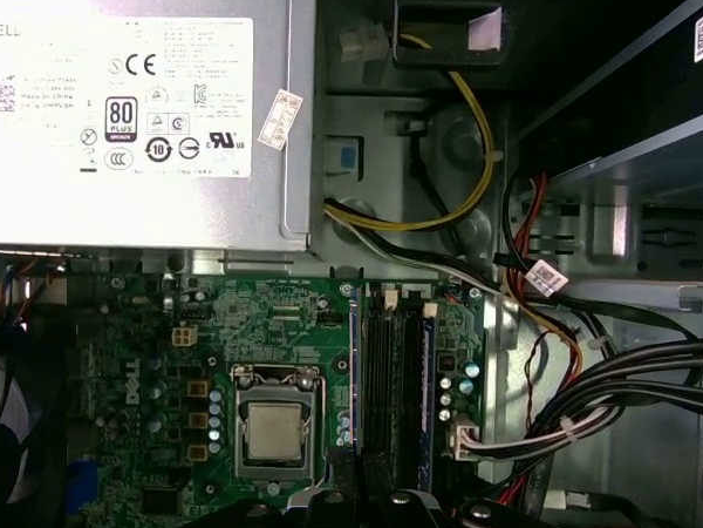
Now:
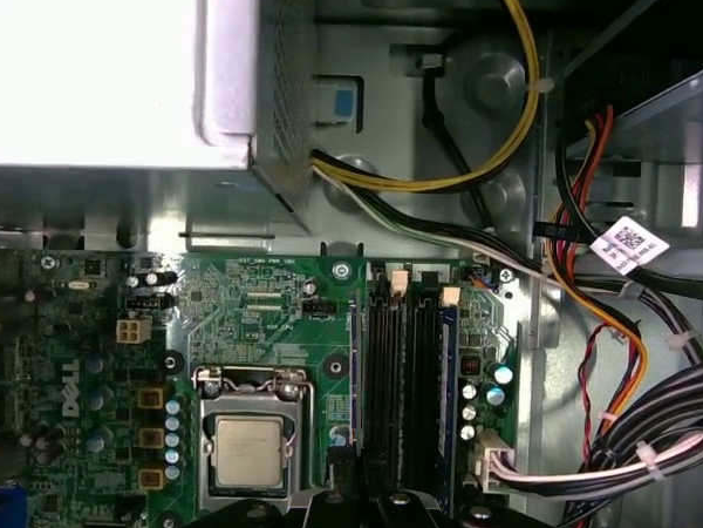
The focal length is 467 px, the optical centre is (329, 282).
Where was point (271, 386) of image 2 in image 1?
[292, 379]
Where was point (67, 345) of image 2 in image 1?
[130, 347]
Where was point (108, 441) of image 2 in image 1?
[163, 423]
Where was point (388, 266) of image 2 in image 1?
[383, 286]
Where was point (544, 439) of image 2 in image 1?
[507, 421]
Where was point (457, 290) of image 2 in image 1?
[435, 305]
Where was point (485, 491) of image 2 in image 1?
[457, 458]
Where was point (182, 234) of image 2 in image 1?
[220, 260]
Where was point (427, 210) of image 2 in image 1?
[413, 241]
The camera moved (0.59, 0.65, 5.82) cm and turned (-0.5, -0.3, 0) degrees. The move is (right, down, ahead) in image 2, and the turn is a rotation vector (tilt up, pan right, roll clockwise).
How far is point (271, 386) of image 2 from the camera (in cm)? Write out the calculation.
Match in image 1: (292, 379)
Lens distortion: small
Without the rotation = (292, 379) rotated by (0.5, 0.3, 0) degrees = (295, 375)
Disparity in x = 295 - 271 = 24 px
Pixels from centre = 295 - 329 = -34 px
Depth = (focal length * move right - pixels from centre * move ahead) / disparity = (467 * 0.59 - (-34) * 5.82) / 24 = (275.53 - (-197.88)) / 24 = 473.41 / 24 = 19.7 cm
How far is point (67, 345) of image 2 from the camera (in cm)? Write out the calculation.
Match in image 1: (130, 347)
Lens distortion: small
Without the rotation = (130, 347) rotated by (0.5, 0.3, 0) degrees = (133, 343)
Disparity in x = 133 - 67 = 66 px
Pixels from centre = 133 - 329 = -196 px
Depth = (focal length * move right - pixels from centre * move ahead) / disparity = (467 * 0.59 - (-196) * 5.82) / 66 = (275.53 - (-1140.72)) / 66 = 1416.25 / 66 = 21.5 cm
